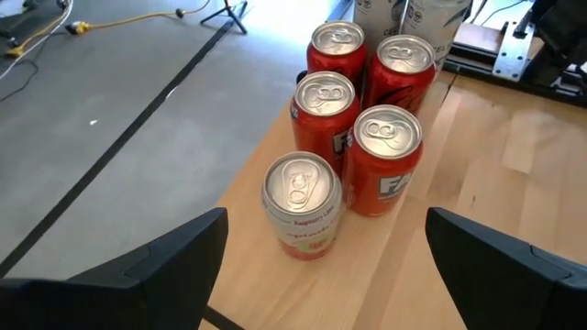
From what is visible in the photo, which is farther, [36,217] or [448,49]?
[36,217]

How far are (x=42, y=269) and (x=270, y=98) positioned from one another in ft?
4.480

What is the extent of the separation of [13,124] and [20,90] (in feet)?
0.993

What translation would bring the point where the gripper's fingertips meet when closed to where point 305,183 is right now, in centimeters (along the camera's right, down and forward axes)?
(-0.3, -0.7, 11.8)

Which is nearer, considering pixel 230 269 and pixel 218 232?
pixel 218 232

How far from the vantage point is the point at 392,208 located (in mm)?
334

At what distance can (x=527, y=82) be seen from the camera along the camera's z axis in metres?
0.572

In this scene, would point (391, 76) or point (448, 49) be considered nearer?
point (391, 76)

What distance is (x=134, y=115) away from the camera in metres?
1.743

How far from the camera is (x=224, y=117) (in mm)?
1676

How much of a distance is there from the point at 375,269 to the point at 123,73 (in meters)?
2.165

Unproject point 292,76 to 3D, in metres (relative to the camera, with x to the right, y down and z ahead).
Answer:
(-0.025, -0.557, 1.805)

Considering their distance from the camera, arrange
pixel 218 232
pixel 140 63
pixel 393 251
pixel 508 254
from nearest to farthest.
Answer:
pixel 508 254
pixel 218 232
pixel 393 251
pixel 140 63

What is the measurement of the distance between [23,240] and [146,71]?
1.154 m

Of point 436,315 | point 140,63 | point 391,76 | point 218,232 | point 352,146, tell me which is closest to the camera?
point 218,232

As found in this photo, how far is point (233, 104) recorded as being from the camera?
1.721 meters

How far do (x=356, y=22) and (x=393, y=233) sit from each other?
0.310m

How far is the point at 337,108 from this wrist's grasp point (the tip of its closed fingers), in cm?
16.8

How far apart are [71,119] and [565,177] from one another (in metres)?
2.225

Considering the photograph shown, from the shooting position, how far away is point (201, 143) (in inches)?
62.79

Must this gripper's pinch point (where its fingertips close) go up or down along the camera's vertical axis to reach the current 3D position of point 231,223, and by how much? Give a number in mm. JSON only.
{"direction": "down", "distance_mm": 44}

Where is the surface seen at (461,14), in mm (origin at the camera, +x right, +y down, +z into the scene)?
(161, -150, 286)

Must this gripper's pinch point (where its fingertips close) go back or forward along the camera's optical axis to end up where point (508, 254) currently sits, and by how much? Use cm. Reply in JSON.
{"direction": "back", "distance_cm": 4.1}

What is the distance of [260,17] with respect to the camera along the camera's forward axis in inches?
84.21

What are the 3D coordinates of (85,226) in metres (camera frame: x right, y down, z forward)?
(-1.002, 0.280, 1.399)

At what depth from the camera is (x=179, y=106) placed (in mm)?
1746

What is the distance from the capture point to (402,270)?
43.7 centimetres
